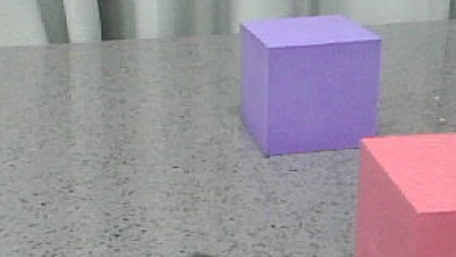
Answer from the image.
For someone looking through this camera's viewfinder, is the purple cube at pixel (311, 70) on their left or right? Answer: right
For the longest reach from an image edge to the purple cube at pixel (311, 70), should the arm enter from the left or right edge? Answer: left
